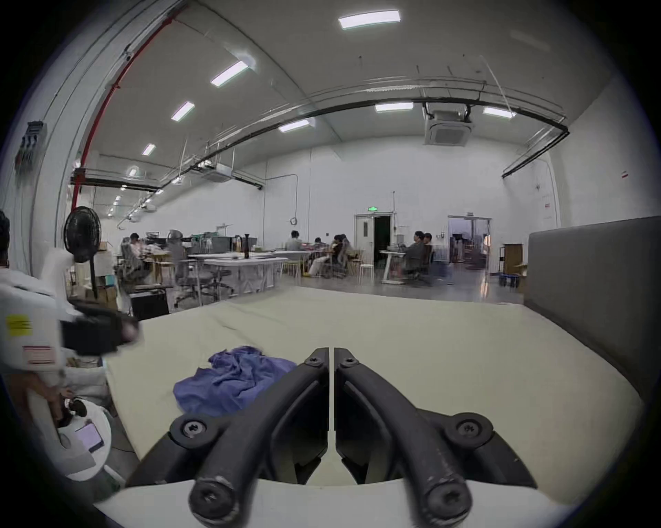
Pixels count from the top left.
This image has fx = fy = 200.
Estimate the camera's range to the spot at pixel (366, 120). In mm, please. 5572
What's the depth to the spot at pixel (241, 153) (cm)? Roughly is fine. 770
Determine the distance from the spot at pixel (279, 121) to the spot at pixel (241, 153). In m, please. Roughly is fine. 3.43
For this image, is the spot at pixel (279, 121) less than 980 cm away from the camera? Yes.
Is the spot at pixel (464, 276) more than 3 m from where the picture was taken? Yes.
